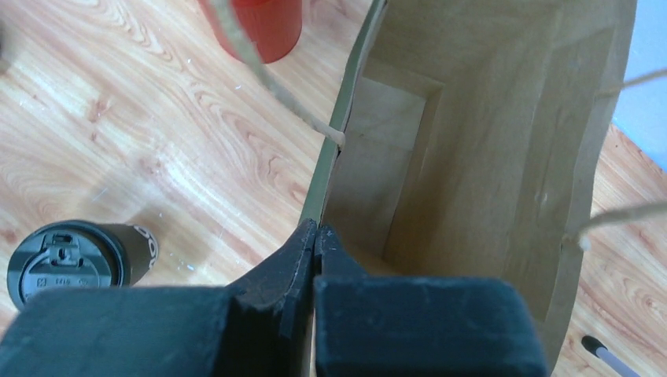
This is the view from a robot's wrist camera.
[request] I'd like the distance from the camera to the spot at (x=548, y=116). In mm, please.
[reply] Approximately 207 millimetres.
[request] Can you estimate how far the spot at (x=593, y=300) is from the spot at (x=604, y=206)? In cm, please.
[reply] Approximately 12.6 centimetres.
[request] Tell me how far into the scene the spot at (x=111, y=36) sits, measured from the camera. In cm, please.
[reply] Approximately 38.7 centimetres.
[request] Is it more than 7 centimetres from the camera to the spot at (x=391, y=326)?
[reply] No.
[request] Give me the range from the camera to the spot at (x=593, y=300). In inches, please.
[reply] Approximately 17.6 inches.
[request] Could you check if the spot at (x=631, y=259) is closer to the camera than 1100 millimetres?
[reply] Yes.
